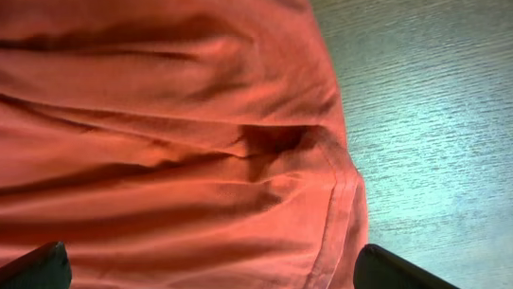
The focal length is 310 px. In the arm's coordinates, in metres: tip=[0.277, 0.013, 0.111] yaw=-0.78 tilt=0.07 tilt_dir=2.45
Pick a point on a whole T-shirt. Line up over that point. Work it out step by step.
Whole T-shirt: pixel (130, 131)
Where the gripper would land: (225, 122)
Gap right in the picture: about -0.065 m
Gap up in the picture: about -0.008 m
Picture right, in the arm's axes = (cos(yaw), sin(yaw)) = (cos(-0.78), sin(-0.78)) = (0.711, -0.703)
Picture up, in the arm's axes = (-sin(yaw), cos(yaw)) = (0.703, 0.711)
Move = gap right * picture right + gap up * picture up = -0.065 * (0.711, -0.703) + (-0.008) * (0.703, 0.711) = (-0.052, 0.040) m
Target = tip + move = (0.277, 0.013) + (-0.052, 0.040) = (0.225, 0.053) m
Distance to move = sqrt((-0.052)^2 + 0.040^2) = 0.066 m
Lined up already (within 0.02 m)? 0.066 >= 0.02, so no
